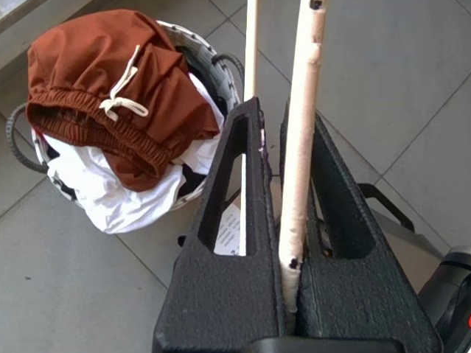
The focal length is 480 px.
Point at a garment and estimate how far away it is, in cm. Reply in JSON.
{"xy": [115, 100], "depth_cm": 74.7}
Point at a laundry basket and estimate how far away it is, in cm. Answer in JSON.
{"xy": [210, 63], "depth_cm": 94.2}
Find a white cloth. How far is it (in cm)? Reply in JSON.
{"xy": [121, 209], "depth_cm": 82.3}
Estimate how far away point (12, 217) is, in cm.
111.5
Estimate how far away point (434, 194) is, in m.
1.352
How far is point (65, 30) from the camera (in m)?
0.783
